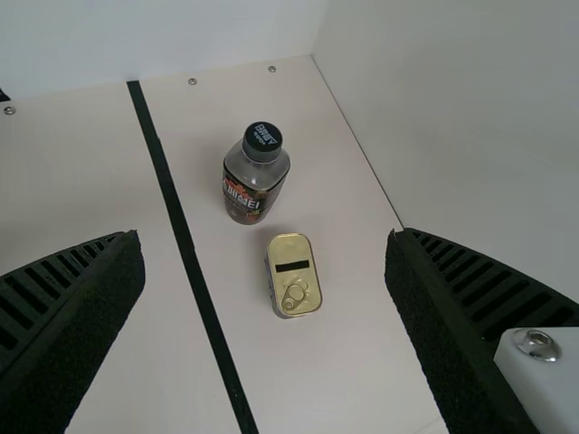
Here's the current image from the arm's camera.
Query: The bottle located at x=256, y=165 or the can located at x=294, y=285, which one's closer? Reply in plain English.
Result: Looking at the can located at x=294, y=285 and the bottle located at x=256, y=165, the camera sits closer to the bottle.
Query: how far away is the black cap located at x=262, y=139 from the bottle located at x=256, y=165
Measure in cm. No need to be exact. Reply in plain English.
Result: From the bottle located at x=256, y=165 to the black cap located at x=262, y=139 it is 3 cm.
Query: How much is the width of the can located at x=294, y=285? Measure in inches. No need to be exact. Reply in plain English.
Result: From the image, the width of the can located at x=294, y=285 is estimated at 2 in.
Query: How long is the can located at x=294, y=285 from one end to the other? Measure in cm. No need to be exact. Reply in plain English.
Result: Taking its longest dimension, the can located at x=294, y=285 measures about 10 cm.
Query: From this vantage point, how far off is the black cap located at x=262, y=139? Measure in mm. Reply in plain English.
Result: From the lens, the black cap located at x=262, y=139 is about 359 mm away.
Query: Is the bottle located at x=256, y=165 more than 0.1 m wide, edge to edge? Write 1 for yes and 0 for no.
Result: 0
